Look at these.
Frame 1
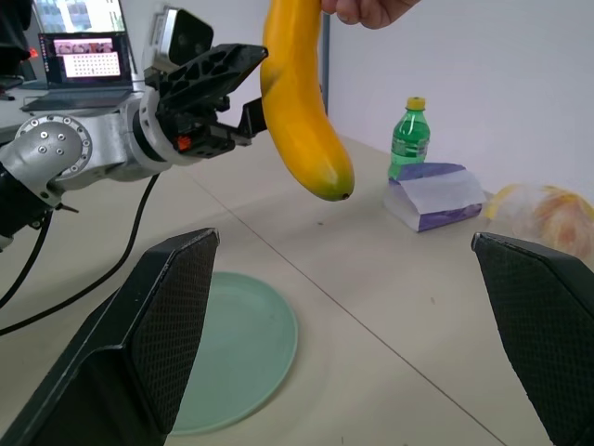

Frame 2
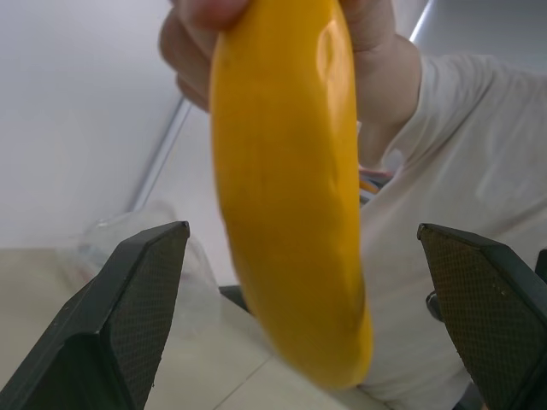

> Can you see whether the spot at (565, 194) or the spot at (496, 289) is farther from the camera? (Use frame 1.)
the spot at (565, 194)
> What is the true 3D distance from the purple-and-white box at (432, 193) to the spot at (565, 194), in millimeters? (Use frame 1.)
about 170 mm
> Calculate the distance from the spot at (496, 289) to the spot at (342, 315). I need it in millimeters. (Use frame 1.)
about 327 mm
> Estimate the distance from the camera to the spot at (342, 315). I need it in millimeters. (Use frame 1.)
about 406 mm
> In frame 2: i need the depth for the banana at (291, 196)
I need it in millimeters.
about 72 mm
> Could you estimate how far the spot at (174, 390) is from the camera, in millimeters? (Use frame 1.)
about 72 mm
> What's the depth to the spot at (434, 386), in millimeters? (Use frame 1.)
about 333 mm
